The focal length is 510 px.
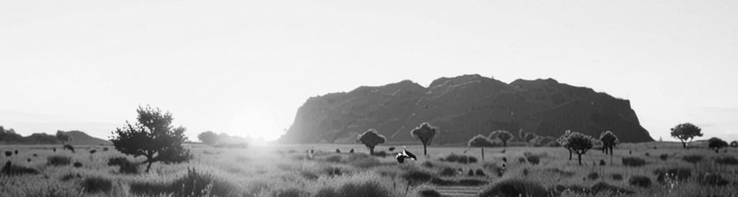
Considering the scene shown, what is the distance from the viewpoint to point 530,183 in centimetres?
1717

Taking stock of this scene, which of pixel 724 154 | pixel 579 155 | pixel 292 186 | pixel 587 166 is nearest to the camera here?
pixel 292 186

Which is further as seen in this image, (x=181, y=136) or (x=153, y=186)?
(x=181, y=136)

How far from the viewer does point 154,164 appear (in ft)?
105

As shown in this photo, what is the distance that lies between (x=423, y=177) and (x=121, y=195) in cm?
1863

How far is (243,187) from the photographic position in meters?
13.7

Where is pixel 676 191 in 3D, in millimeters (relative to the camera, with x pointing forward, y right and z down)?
(11711, 7017, 2114)

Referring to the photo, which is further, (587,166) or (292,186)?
(587,166)

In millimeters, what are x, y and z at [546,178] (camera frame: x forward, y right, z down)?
(19391, 6703, 3024)

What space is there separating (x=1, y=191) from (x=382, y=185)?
1040 cm

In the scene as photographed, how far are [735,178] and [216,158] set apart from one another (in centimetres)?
3601

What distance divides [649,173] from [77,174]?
2515cm

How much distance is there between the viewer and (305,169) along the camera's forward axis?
26.3 metres

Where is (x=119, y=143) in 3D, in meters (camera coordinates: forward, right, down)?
(27.95, -13.57, 2.43)

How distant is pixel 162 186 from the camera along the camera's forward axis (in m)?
13.9

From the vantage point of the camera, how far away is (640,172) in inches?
977

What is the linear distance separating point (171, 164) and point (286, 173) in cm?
1217

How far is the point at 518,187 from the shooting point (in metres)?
17.5

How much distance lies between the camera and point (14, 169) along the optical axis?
85.5 ft

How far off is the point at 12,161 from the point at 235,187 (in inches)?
1090

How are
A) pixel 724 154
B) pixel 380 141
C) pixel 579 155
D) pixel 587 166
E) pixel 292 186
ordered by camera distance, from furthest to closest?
1. pixel 380 141
2. pixel 724 154
3. pixel 579 155
4. pixel 587 166
5. pixel 292 186

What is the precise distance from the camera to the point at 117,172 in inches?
960
